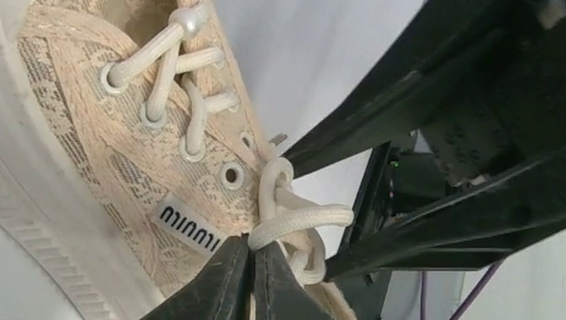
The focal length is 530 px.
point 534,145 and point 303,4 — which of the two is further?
point 303,4

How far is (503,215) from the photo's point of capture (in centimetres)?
18.6

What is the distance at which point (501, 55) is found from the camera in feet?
0.66

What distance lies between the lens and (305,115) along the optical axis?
366mm

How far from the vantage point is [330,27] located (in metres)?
0.40

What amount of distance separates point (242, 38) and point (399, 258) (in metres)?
0.15

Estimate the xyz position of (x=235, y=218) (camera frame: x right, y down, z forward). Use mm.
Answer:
(-16, 19, 176)

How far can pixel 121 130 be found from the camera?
14.8cm

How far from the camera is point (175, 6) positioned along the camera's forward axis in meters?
0.18

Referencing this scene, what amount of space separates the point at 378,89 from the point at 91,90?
0.11 metres

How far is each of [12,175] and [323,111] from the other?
0.27 meters

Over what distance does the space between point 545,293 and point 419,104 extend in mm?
2372

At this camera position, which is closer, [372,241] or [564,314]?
[372,241]

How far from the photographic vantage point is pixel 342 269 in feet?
0.69

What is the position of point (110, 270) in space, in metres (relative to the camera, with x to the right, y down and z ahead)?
(-0.056, 0.036, 0.170)

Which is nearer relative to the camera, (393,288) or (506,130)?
(506,130)

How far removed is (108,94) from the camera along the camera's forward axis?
0.14 metres

